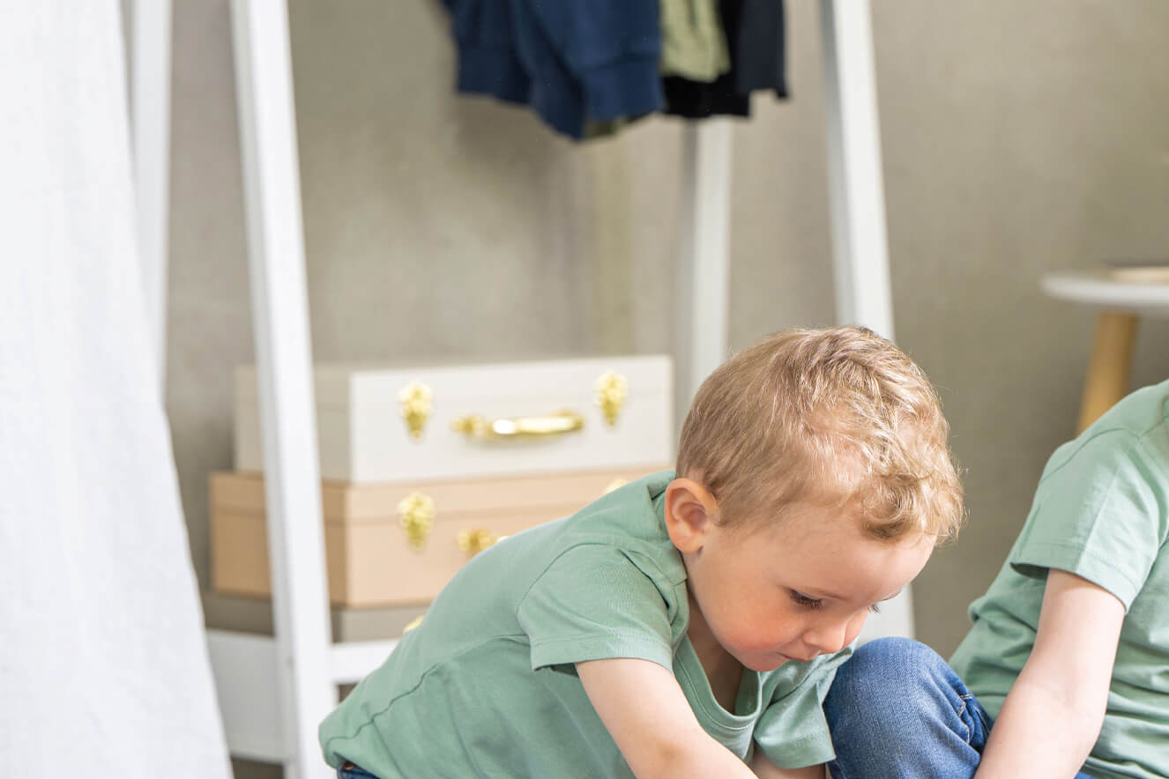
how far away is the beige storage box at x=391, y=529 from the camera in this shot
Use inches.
Along the camera's viewing axis, the beige storage box at x=391, y=529 is 120.7 inches out.
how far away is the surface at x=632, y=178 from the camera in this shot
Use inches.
Along the camera's viewing axis, the surface at x=632, y=178 is 143.6 inches out.
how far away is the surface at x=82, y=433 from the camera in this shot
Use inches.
Along the camera's viewing axis, the surface at x=82, y=433 is 105.1 inches out.
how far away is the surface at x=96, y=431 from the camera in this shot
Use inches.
Along the camera's viewing axis, the surface at x=96, y=431 is 105.6 inches out.
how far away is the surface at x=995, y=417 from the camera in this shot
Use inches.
Along the camera's viewing axis, the surface at x=995, y=417 is 157.3 inches out.
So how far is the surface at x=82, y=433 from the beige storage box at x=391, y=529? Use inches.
The surface at x=82, y=433 and the beige storage box at x=391, y=529 sit about 17.9 inches from each other.
